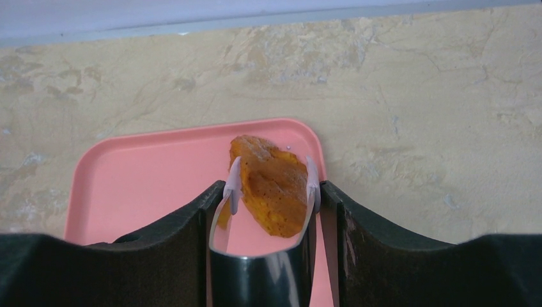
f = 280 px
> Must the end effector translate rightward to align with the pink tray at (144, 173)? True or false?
False.
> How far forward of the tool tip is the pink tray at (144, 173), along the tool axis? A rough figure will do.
About 0.06 metres.
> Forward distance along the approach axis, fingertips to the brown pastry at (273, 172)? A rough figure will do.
About 0.05 metres.
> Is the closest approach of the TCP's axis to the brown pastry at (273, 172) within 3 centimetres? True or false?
False.
